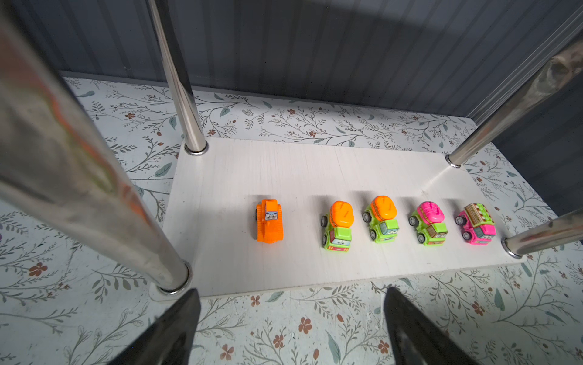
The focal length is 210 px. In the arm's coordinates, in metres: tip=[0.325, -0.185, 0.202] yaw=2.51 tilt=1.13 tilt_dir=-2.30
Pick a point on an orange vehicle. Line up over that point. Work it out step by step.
Orange vehicle: pixel (268, 212)
Where the gripper would land: (257, 332)
Gap right in the picture ≈ -0.004 m
Gap up in the picture ≈ 0.094 m
Picture right, in the arm's axes = (cos(yaw), sin(yaw)) = (cos(2.51), sin(2.51)) = (-0.807, 0.590)
Picture up, in the arm's axes = (-sin(yaw), cos(yaw)) = (-0.590, -0.807)
Move = gap right × picture right + gap up × picture up = -0.004 × (-0.807, 0.590) + 0.094 × (-0.590, -0.807) = (-0.052, -0.078) m
Target = tip + move = (0.325, -0.185) + (-0.052, -0.078) = (0.273, -0.263) m
Length of the move = √((-0.052)² + (-0.078)²) = 0.094 m
Lined up before the move (within 0.02 m)? 0.094 ≥ 0.02, so no
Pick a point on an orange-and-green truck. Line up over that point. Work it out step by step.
Orange-and-green truck: pixel (337, 221)
Where the gripper would land: (257, 332)
Gap right in the picture ≈ 0.074 m
Gap up in the picture ≈ 0.092 m
Picture right, in the arm's axes = (cos(yaw), sin(yaw)) = (cos(2.51), sin(2.51)) = (-0.807, 0.590)
Picture up, in the arm's axes = (-sin(yaw), cos(yaw)) = (-0.590, -0.807)
Move = gap right × picture right + gap up × picture up = 0.074 × (-0.807, 0.590) + 0.092 × (-0.590, -0.807) = (-0.114, -0.031) m
Target = tip + move = (0.325, -0.185) + (-0.114, -0.031) = (0.211, -0.216) m
Length of the move = √((-0.114)² + (-0.031)²) = 0.118 m
Lined up before the move (within 0.02 m)? 0.118 ≥ 0.02, so no
